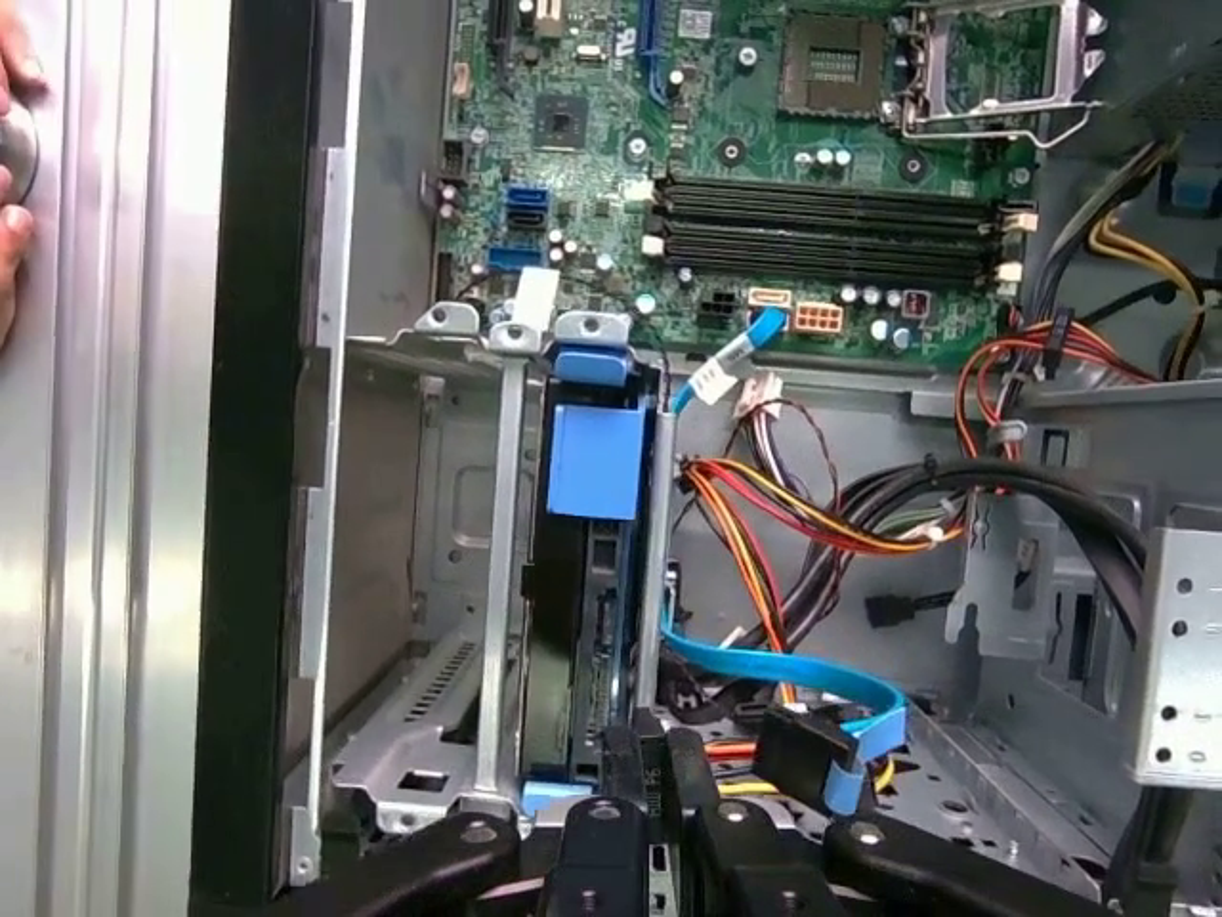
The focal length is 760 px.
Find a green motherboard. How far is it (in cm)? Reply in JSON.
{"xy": [707, 161], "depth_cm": 31.1}
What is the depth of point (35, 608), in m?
0.349
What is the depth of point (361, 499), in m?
0.256
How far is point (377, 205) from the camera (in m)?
0.252
